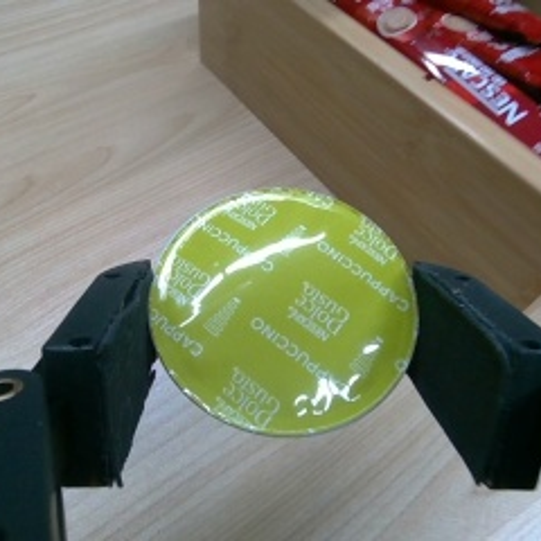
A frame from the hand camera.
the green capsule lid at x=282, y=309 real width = 5 cm
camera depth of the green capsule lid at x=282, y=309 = 8 cm
